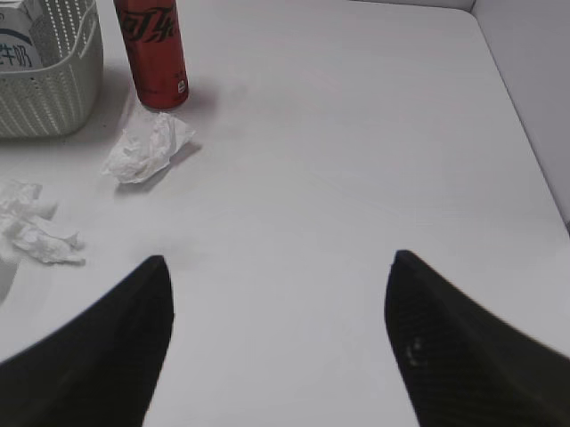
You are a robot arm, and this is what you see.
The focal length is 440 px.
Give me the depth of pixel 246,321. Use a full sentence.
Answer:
Relative to the camera, pixel 246,321 sits at a depth of 340mm.
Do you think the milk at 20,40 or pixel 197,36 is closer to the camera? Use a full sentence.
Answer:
Of the two, the milk at 20,40 and pixel 197,36, the one nearest the camera is the milk at 20,40.
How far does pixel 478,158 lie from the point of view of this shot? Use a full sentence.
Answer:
Pixel 478,158 lies at roughly 464mm from the camera.
